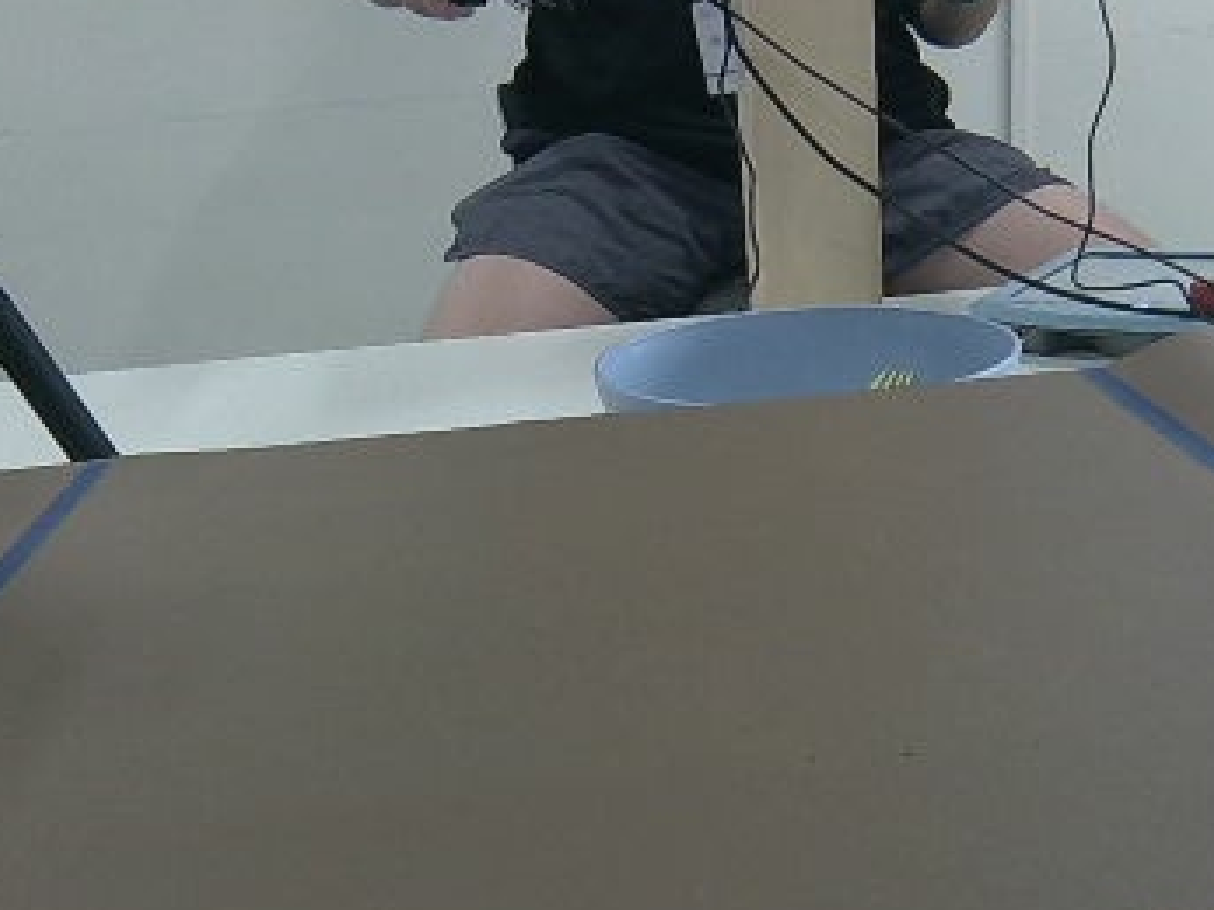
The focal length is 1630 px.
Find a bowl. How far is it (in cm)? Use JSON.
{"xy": [799, 351], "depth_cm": 83.0}
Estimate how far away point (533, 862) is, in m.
0.330
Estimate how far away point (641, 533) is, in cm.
51.6
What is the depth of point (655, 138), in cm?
147.7
